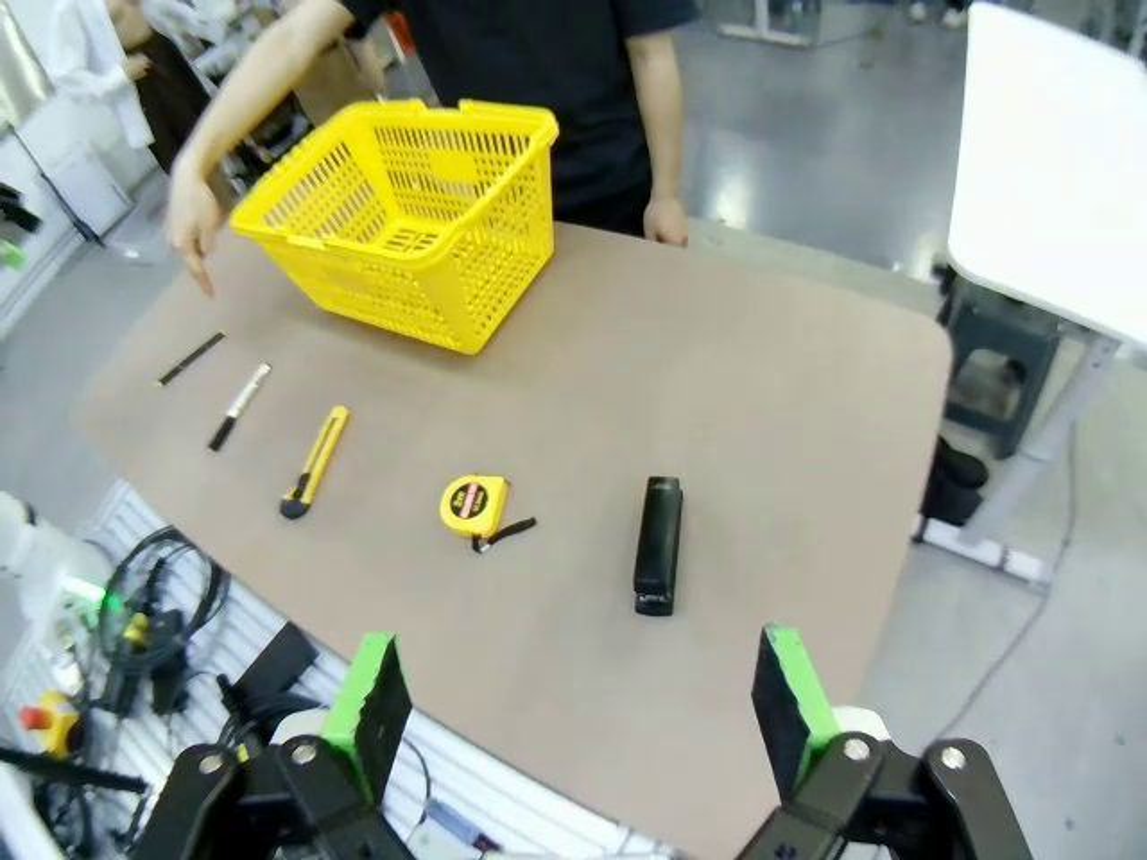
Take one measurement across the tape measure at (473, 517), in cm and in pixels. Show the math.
Physical size: about 6.3 cm
Edge pixels: (454, 531), (508, 493)
Size in the image = sqrt((508 - 454)^2 + (531 - 493)^2) = 66 px
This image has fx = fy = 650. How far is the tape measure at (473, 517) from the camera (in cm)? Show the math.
Depth = focal length * physical size / size in the image = 650 * 6.3 / 66 = 62.0 cm
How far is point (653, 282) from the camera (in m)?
0.745
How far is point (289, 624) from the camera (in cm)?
75.3
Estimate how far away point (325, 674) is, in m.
0.720
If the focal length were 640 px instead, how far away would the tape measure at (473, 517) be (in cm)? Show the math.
Depth = focal length * physical size / size in the image = 640 * 6.3 / 66 = 61.1 cm
